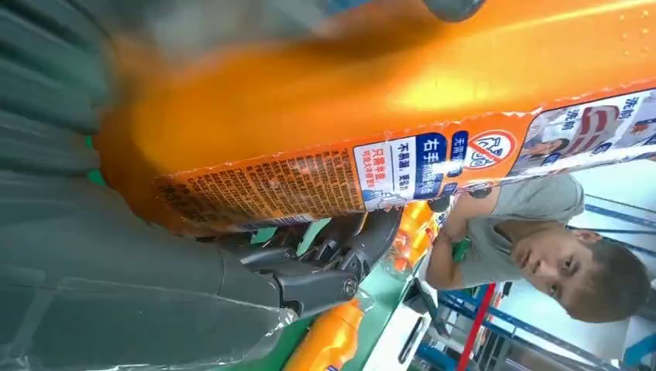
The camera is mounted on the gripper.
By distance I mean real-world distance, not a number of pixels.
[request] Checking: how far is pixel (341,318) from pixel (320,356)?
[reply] 5.9cm.
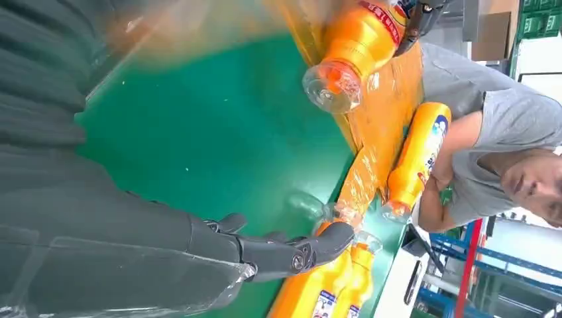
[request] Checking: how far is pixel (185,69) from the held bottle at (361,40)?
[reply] 19.5cm.
